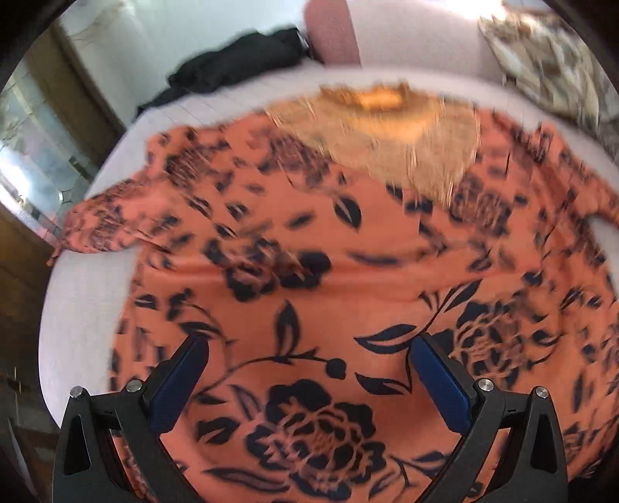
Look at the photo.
> Tell me the distance from the viewpoint to the black garment @ column 240, row 66. Use centimetres.
29.4 centimeters
> What's the distance from my viewpoint to point column 419, row 360? Use centimetres.
9.1 centimeters
> Seen from the camera, which is farther off, point column 488, row 126 or point column 209, row 333?
Point column 488, row 126
> Please report how much more distance separates the camera from point column 417, row 105 than from point column 485, row 165. Use centimetres.
4.8 centimeters
> What's the range from the camera to point column 405, row 146? Use centimetres.
14.9 centimeters
> How far is the black garment @ column 240, row 66 located from point column 209, row 333? Use centimetres.
42.9 centimeters
> What's the camera's distance to point column 226, row 84? Use centimetres.
29.4 centimeters
